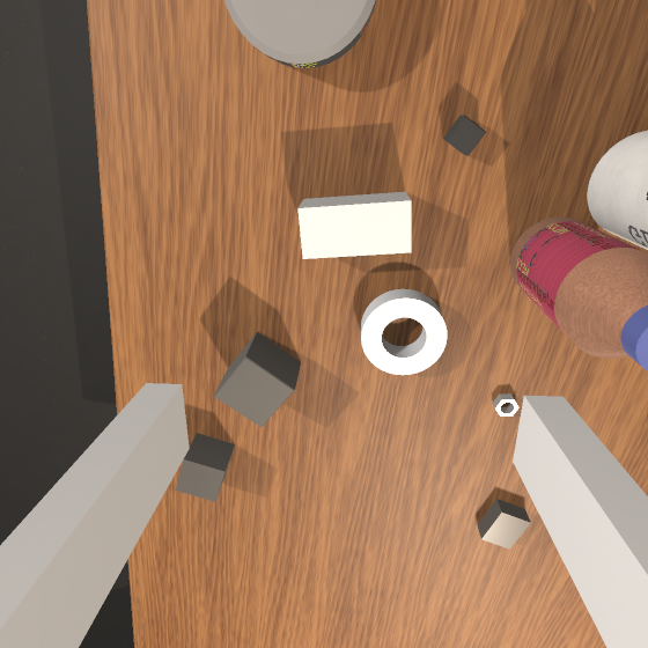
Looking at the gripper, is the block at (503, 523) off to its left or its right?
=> The answer is right.
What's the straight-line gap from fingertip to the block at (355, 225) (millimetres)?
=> Around 191 mm to the block at (355, 225).
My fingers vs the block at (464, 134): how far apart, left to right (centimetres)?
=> Something like 6.6 cm right.
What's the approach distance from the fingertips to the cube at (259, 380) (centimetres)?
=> Around 19.0 cm to go.
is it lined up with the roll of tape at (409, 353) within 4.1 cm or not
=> No
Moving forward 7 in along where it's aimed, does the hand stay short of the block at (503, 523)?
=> Yes
